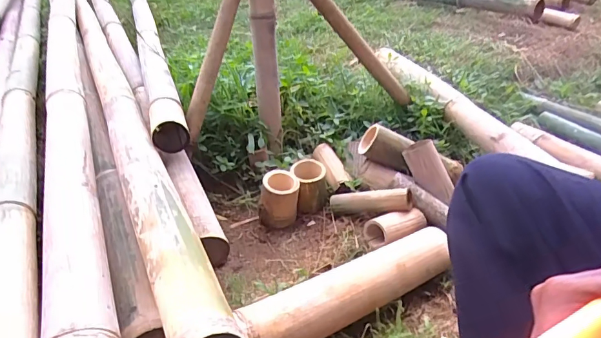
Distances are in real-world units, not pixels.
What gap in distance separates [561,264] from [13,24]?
2.03 metres

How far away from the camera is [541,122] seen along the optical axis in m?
1.21

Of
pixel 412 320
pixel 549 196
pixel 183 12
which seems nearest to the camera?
pixel 549 196

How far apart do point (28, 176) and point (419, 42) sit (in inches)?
50.72

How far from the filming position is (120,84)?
0.98 m

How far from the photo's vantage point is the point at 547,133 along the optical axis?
3.721 ft

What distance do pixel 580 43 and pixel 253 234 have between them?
4.675 ft

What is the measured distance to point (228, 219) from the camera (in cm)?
94.9

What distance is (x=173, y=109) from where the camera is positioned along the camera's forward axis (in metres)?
0.87

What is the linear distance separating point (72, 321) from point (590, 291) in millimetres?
468

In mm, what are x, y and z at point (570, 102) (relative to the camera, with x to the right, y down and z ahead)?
(818, -200, 1314)

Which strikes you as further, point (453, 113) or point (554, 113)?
point (554, 113)

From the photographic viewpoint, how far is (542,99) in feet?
4.25

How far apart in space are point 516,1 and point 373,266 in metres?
1.35

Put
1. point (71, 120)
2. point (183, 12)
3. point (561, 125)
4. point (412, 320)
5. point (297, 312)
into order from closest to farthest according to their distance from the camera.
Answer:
point (297, 312)
point (412, 320)
point (71, 120)
point (561, 125)
point (183, 12)

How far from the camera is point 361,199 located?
2.969ft

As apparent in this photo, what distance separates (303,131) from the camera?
42.00 inches

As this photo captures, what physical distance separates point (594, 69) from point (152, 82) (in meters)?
1.41

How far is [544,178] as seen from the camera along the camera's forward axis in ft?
1.58

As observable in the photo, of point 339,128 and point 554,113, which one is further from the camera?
point 554,113

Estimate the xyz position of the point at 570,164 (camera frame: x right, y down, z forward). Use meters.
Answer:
(0.635, -0.011, 1.014)

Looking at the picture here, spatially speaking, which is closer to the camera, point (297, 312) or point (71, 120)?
point (297, 312)

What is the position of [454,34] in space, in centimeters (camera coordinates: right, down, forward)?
(57.1, -50.1, 160.9)
